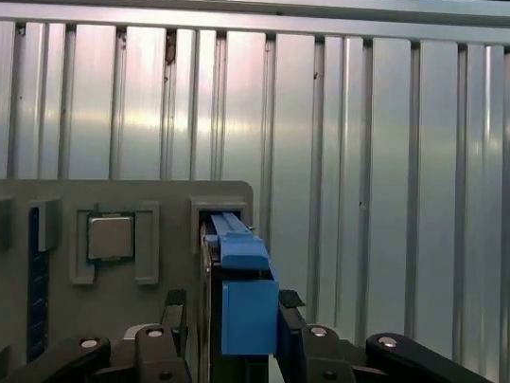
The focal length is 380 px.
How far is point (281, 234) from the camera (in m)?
0.297
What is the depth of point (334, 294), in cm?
29.7
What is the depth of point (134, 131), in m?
0.296
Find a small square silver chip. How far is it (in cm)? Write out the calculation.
Location: (110, 237)
Opposite edges: (111, 214), (111, 260)
Apparent size = 260 − 214 = 46 px
Actual size ≈ 3.3 cm
Distance = focal length × actual size / apparent size = 380 × 3.3 / 46 = 27.3 cm
